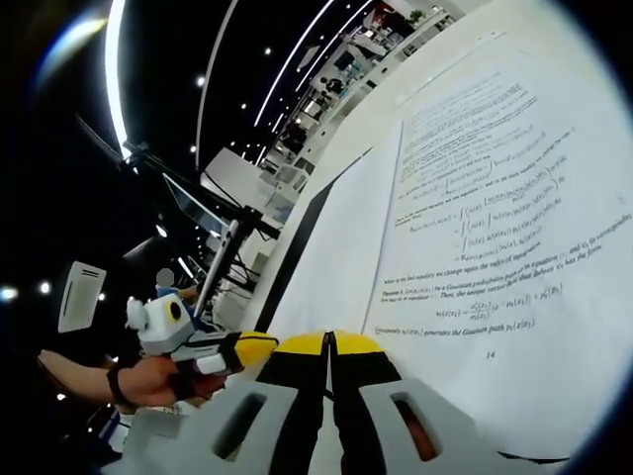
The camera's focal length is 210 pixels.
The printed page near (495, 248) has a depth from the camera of 6.4 cm.
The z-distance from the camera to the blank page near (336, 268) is 18.6 cm.
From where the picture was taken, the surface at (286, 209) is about 413.7 cm away.
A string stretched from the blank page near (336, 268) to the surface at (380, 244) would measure 5.5 cm.
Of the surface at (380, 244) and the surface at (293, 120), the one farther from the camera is the surface at (293, 120).
